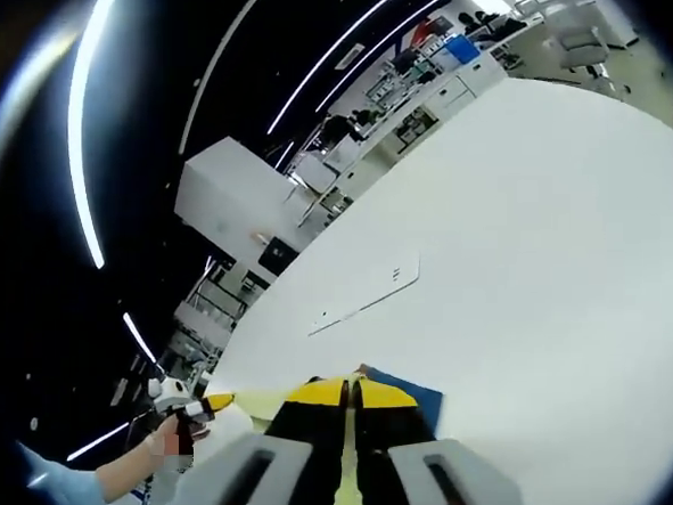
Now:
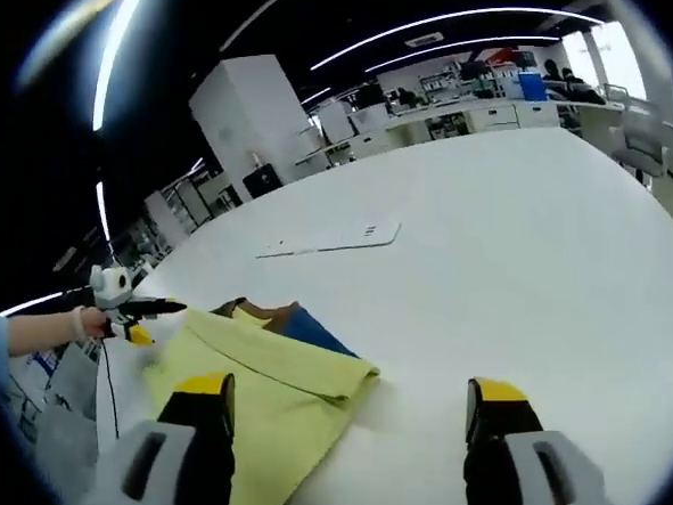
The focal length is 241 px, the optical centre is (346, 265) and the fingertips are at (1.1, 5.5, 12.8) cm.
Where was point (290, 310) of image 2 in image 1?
[361, 372]
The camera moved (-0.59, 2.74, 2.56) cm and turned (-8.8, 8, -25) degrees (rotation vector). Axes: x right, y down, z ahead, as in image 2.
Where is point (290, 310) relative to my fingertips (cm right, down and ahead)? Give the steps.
In image 1: (361, 372)
Lens distortion: too large to triangulate
Depth ≈ 25.9 cm
Right of the camera ≈ -6.2 cm
Down from the camera ≈ 5.0 cm
Offset = (right, down, depth) − fingertips = (-6.2, 5.0, 25.9) − (1.1, 5.5, 12.8) = (-7.3, -0.5, 13.1) cm
Between the fingers? no
